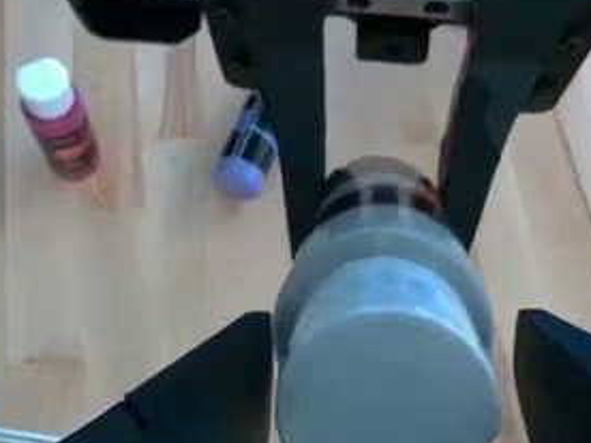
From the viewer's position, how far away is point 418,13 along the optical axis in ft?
0.596

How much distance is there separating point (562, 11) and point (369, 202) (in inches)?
2.87

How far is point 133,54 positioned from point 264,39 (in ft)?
1.214

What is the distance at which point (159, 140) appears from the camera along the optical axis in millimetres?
487

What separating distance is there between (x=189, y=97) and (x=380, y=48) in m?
0.320

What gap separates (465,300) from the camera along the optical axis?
9.9 centimetres

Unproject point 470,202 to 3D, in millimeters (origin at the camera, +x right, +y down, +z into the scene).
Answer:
(41, -5, 160)

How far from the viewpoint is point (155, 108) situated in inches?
19.52

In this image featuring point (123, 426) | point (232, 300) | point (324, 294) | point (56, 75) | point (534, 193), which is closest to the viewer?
point (123, 426)

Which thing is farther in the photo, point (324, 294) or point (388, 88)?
point (388, 88)

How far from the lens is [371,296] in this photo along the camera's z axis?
0.277 ft

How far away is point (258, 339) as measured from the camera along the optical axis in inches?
3.79

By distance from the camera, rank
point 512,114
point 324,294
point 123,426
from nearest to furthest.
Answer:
point 123,426 → point 324,294 → point 512,114

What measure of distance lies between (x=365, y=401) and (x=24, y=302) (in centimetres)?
39.6

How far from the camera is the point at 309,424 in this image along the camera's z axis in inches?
3.35

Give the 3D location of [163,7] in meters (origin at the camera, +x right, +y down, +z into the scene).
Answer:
(-0.039, -0.063, 0.210)

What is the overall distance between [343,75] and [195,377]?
1.510 ft

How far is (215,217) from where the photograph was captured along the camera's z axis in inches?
18.55

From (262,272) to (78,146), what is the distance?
0.452ft

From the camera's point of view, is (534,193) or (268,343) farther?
(534,193)

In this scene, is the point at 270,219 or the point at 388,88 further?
the point at 388,88

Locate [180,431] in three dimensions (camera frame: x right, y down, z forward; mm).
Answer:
(-11, 20, 68)

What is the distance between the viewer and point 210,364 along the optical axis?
85mm
